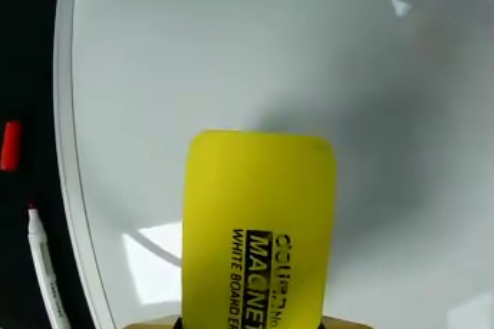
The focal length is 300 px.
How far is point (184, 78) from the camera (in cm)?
17.5
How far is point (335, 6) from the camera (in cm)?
16.9
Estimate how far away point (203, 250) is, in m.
0.09
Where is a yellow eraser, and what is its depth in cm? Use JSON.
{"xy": [259, 190], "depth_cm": 8.9}
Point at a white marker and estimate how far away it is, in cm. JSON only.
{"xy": [61, 325], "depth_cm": 18.3}
